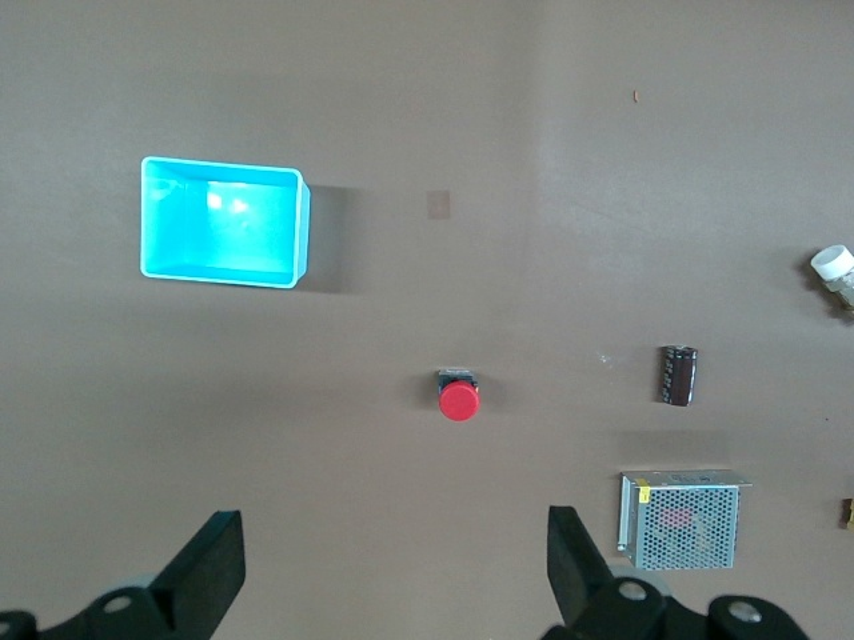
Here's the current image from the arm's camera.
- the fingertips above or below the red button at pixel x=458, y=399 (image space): below
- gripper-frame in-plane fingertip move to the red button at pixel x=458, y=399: right 3.6 centimeters and down 3.7 centimeters
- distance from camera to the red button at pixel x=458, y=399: 49.3 centimeters
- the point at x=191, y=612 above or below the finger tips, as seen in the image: below
